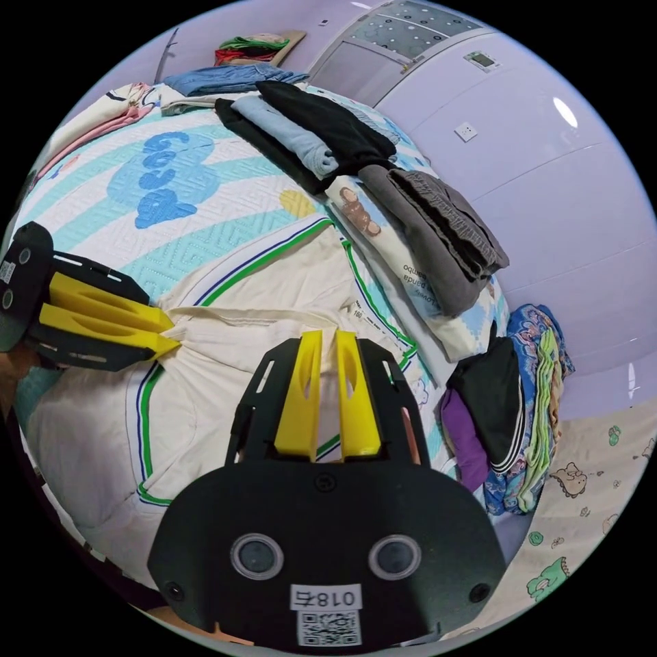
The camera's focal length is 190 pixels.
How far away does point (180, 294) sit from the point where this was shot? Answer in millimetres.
About 166 millimetres from the camera.
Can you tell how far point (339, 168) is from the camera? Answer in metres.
The camera is 0.245 metres from point (339, 168).
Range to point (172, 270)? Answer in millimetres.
170 millimetres.
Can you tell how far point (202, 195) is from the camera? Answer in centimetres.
Somewhere near 19.7 centimetres.
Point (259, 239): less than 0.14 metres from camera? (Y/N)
N
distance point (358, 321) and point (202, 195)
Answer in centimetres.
Approximately 29.4 centimetres.
